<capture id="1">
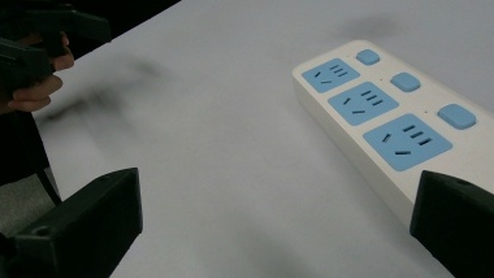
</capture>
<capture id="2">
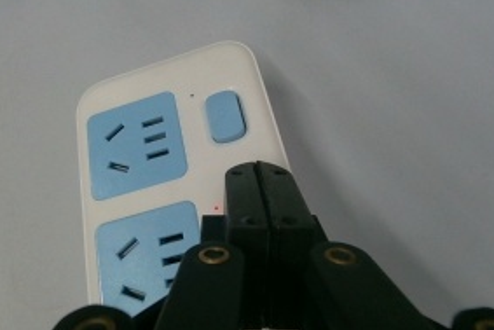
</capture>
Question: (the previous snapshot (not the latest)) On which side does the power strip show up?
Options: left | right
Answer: right

